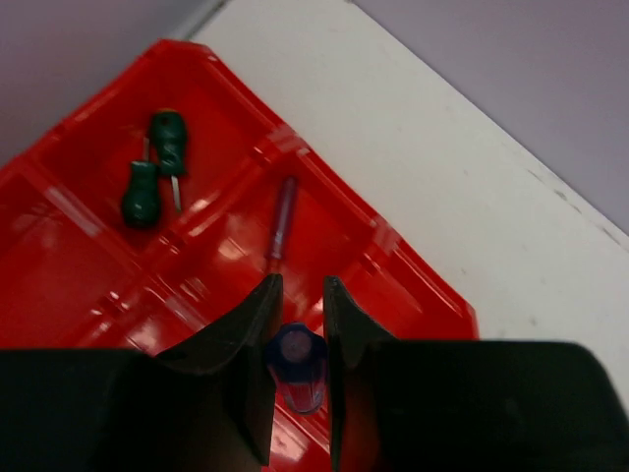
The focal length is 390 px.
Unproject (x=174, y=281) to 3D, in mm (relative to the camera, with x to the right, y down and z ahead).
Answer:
(-107, 30, 288)

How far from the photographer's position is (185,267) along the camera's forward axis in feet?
1.022

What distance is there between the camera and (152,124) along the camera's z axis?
334mm

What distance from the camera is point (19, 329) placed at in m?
0.318

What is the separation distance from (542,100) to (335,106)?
0.205 metres

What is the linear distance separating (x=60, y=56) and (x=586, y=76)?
0.438 meters

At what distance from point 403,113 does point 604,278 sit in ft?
0.976

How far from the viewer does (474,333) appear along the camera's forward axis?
1.096ft

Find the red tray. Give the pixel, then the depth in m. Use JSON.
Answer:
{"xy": [425, 287], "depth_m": 0.358}

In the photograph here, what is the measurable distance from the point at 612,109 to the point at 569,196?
0.398ft

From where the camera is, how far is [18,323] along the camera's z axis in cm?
31.8

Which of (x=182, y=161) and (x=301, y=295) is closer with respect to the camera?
(x=182, y=161)

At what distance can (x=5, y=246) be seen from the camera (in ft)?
1.009

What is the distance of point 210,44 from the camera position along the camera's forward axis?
38.3 cm

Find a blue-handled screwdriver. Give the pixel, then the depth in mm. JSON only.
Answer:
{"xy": [296, 362], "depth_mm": 93}

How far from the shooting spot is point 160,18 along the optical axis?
36.8 cm

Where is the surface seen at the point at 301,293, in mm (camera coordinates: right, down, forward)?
(-15, 50, 369)

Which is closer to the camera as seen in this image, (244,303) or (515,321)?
(244,303)

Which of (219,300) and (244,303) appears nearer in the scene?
(244,303)
